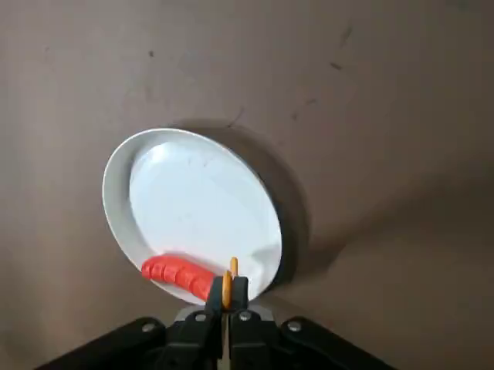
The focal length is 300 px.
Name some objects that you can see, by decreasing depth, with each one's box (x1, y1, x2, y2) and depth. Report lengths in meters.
- red sausage: [141, 254, 215, 301], 0.281 m
- white plate: [103, 128, 282, 300], 0.279 m

